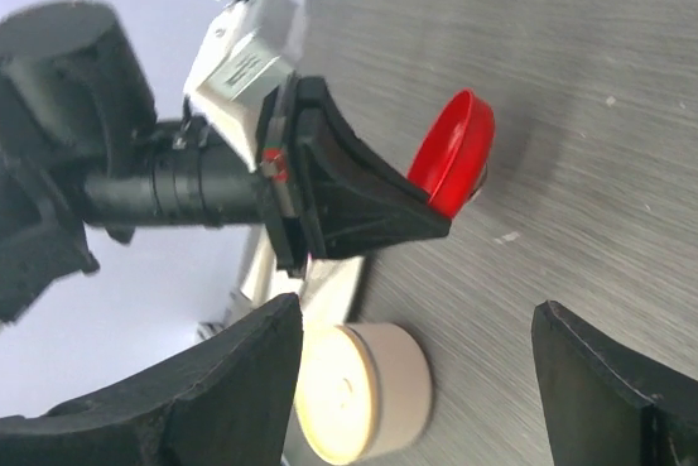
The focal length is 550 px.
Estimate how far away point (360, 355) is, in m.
0.433
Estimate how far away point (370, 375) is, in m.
0.428
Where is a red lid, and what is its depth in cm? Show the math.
Position in the image: (467, 149)
Edge pixels: (428, 204), (482, 101)
Apparent size = sqrt((482 - 428)**2 + (204 - 101)**2) = 116 px
Physical size ~ 7.5 cm
Distance from the camera = focal length * physical size / apparent size = 550 * 7.5 / 116 = 35.6 cm
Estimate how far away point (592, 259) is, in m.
0.365
